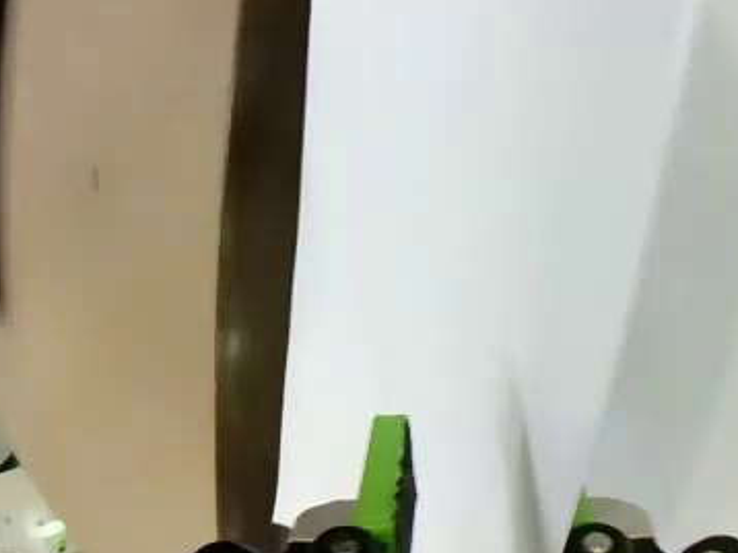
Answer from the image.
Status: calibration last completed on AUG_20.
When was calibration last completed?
Calibration was last completed on AUG_20.
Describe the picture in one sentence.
A gripper with green fingers is in front of a broad white surface, with a dark brown strip and a tan surface to the left.
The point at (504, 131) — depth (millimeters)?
194 mm
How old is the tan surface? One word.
Unknown
